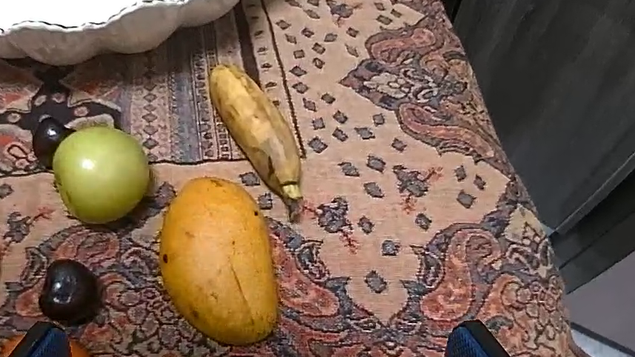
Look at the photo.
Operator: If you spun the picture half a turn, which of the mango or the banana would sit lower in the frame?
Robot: The banana
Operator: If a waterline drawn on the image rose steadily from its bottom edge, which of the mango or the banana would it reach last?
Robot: The banana
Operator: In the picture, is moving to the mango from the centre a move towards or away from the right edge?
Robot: Away from
